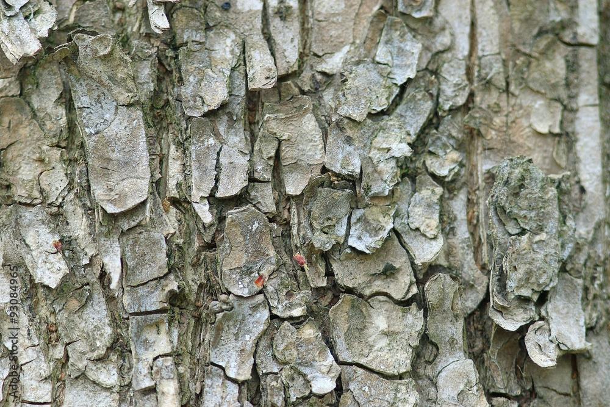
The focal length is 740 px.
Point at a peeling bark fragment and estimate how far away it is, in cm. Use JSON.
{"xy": [108, 121], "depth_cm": 37.6}
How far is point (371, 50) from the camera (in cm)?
39.8
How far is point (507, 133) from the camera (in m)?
0.406
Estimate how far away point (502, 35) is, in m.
0.409
